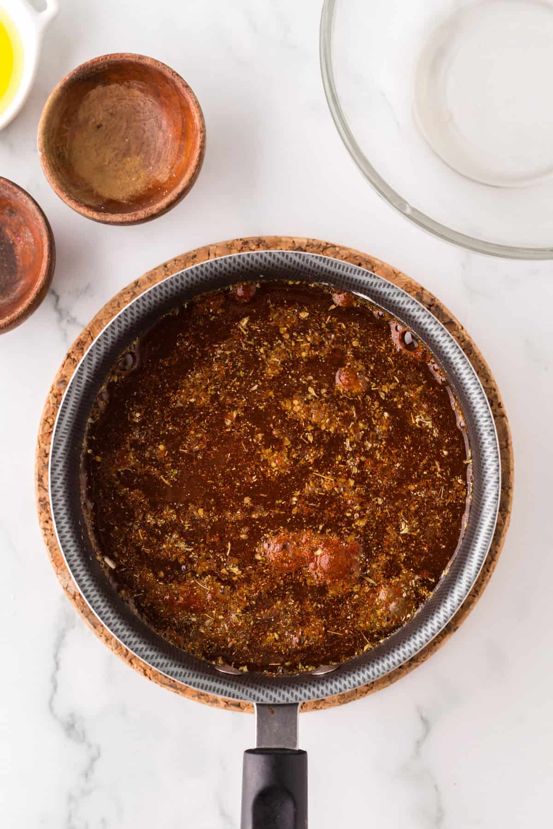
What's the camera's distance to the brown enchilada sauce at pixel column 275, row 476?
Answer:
about 0.407 m
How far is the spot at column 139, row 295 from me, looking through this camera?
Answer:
about 0.388 m
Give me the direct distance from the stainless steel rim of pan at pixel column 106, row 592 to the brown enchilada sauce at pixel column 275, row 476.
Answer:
about 0.078 m
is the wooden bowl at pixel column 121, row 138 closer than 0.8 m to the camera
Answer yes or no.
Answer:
yes
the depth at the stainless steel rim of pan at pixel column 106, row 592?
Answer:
about 0.390 m
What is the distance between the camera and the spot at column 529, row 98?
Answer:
about 0.379 m
